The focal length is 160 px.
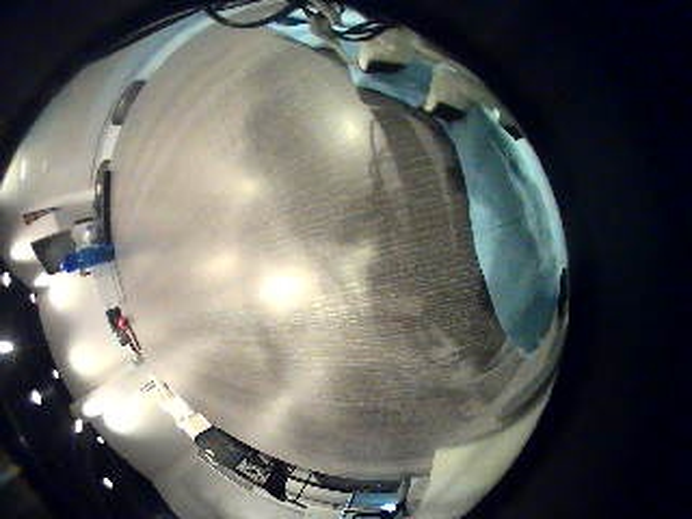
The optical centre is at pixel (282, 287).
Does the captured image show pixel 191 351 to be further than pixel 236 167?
Yes

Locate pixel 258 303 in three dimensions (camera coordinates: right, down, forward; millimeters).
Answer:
(-17, 12, 117)

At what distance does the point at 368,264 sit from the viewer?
74mm

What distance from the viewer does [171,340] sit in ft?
0.823

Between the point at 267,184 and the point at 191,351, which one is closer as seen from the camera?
the point at 267,184

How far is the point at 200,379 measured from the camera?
0.782 feet

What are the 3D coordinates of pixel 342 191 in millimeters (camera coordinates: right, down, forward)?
(30, -48, 70)

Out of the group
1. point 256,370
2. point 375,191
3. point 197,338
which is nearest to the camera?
point 375,191

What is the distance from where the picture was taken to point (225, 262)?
0.122m

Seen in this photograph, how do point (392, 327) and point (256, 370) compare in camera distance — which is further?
point (256, 370)

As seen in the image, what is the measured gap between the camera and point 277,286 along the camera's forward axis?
104mm

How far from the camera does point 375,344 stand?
0.083 m

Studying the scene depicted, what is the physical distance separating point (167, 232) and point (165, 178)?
0.068 meters

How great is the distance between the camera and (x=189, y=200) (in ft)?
0.413

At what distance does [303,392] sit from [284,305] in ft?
0.265

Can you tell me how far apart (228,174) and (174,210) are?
0.089m

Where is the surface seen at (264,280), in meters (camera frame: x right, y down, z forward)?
(-0.011, -0.005, 0.108)

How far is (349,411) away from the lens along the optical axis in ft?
0.346

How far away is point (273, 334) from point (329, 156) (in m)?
0.119

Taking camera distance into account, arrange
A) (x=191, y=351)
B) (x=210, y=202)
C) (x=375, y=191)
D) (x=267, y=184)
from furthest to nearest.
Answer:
1. (x=191, y=351)
2. (x=210, y=202)
3. (x=267, y=184)
4. (x=375, y=191)

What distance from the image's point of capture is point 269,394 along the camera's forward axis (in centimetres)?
14.8

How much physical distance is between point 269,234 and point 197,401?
424 millimetres

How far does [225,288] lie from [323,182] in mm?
105
